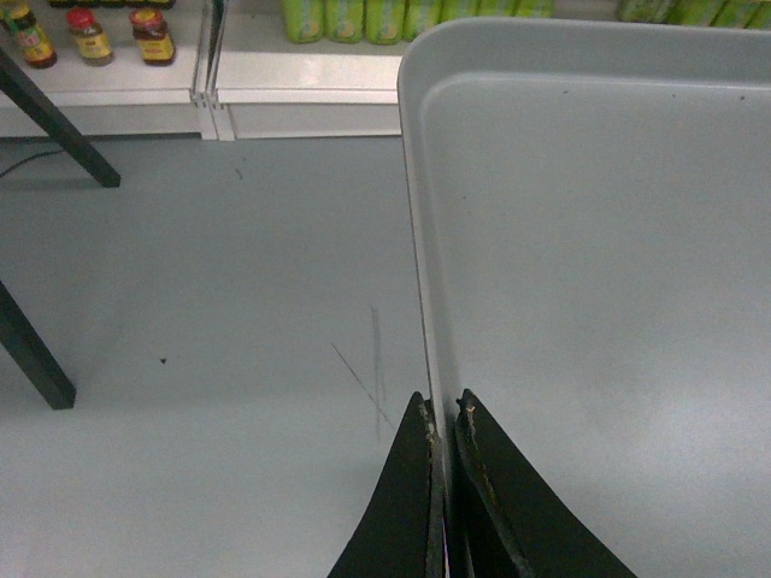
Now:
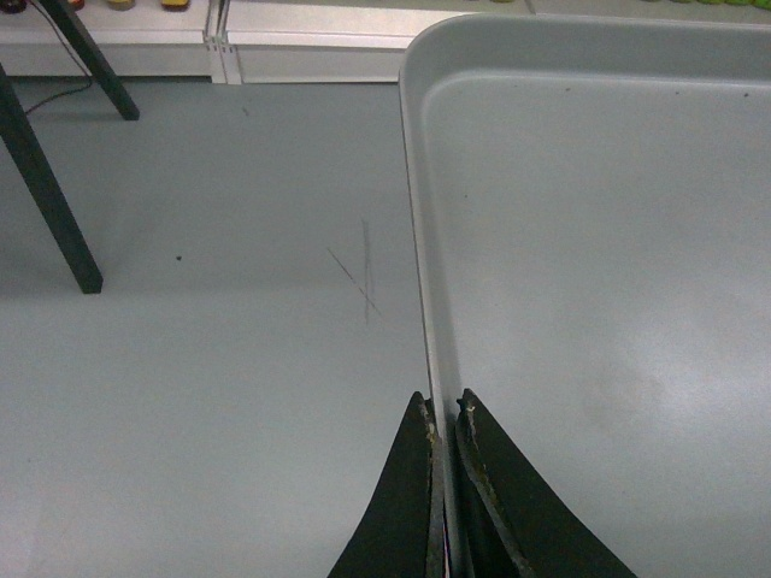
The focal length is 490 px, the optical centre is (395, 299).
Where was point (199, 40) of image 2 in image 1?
[185, 99]
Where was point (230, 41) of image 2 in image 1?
[220, 100]
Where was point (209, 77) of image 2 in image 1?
[198, 134]
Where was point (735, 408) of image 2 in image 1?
moved
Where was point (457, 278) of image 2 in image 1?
moved
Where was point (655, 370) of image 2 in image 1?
moved
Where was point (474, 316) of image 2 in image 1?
moved
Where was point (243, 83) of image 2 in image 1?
[237, 139]
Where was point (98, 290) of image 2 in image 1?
[69, 405]
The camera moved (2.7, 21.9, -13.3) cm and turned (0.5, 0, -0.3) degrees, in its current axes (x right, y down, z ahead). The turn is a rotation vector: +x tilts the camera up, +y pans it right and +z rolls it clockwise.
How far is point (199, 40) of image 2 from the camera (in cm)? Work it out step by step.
In image 1: (185, 99)
Lens distortion: small
With the camera's turn undone = (185, 99) rotated by (-0.5, 0, 0.3) degrees = (187, 103)
Parallax in y = 103 - 40 = 63 px
Pixels from centre = 103 - 299 = -196 px
Depth = (focal length * move down - pixels from centre * move ahead) / parallax = (490 * 21.9 - (-196) * (-13.3)) / 63 = (10731 - 2606.8) / 63 = 8124.2 / 63 = 129.0 cm
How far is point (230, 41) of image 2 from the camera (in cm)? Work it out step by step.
In image 1: (220, 100)
Lens distortion: small
With the camera's turn undone = (220, 100) rotated by (-0.5, 0, 0.3) degrees = (222, 104)
Parallax in y = 104 - 41 = 63 px
Pixels from centre = 104 - 299 = -195 px
Depth = (focal length * move down - pixels from centre * move ahead) / parallax = (490 * 21.9 - (-195) * (-13.3)) / 63 = (10731 - 2593.5) / 63 = 8137.5 / 63 = 129.2 cm
